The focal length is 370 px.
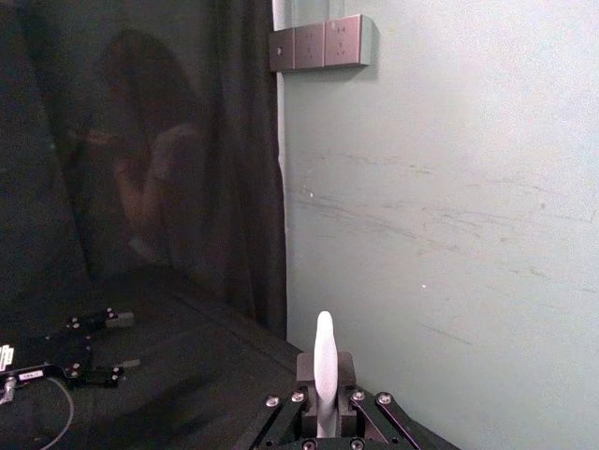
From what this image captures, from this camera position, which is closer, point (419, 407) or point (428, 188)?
point (428, 188)

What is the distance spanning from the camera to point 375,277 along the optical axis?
858mm

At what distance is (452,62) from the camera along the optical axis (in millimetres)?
639

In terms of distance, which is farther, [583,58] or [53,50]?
[53,50]

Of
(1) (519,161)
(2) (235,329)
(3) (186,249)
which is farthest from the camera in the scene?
(3) (186,249)

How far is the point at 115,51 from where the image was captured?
2.482 feet

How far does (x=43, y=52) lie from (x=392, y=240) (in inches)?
30.78

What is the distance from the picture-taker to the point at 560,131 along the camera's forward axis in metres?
0.555

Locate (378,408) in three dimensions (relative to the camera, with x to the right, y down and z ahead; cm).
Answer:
(2.8, 6.4, 12.9)

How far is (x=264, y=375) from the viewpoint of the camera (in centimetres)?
56.9

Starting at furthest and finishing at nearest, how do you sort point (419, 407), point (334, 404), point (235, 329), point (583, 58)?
point (419, 407) → point (235, 329) → point (583, 58) → point (334, 404)

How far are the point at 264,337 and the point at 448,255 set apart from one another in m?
0.389

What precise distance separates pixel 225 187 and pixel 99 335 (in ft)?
1.477

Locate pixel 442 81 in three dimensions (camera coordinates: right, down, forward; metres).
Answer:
(0.258, -0.260, 0.658)

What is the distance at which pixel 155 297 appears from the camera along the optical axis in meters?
0.804

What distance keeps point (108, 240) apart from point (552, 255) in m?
0.914

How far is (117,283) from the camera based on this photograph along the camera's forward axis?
34.15 inches

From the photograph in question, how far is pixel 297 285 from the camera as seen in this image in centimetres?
105.8

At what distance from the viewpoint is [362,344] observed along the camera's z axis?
934mm

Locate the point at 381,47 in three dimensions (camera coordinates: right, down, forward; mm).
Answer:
(163, -351, 723)

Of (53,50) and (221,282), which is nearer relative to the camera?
(53,50)

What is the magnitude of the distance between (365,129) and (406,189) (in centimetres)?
15.8

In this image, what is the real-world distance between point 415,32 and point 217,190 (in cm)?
57.4
